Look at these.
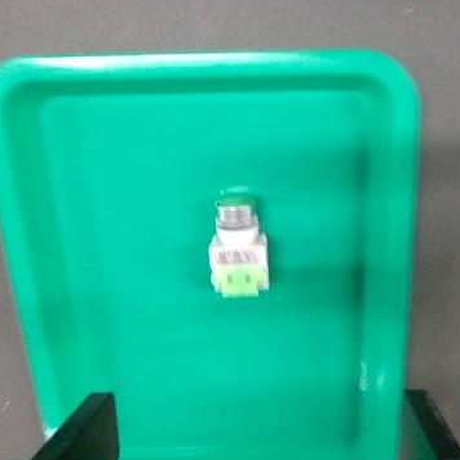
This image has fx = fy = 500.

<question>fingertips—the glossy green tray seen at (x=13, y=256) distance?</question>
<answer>23.9 cm</answer>
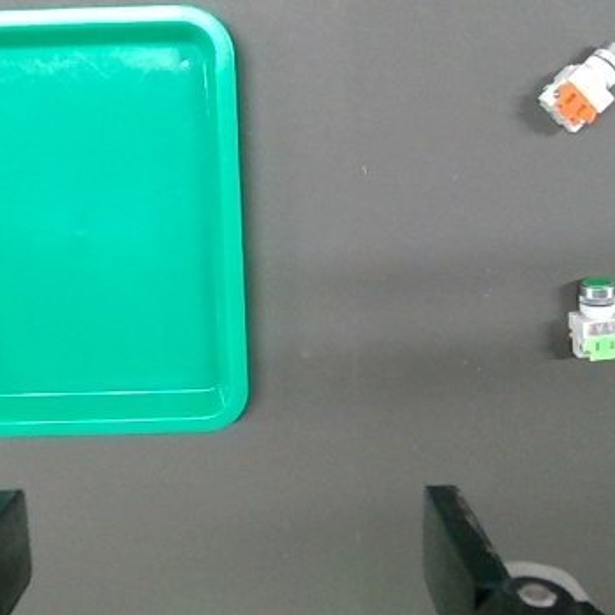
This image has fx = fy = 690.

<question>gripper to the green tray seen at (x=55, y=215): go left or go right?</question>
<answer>left</answer>
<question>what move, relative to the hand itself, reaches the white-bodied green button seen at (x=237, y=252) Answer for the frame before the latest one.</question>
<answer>2.6 cm left; 3.8 cm up; 16.3 cm forward</answer>
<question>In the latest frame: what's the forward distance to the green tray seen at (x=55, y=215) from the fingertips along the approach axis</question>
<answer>38.9 cm</answer>
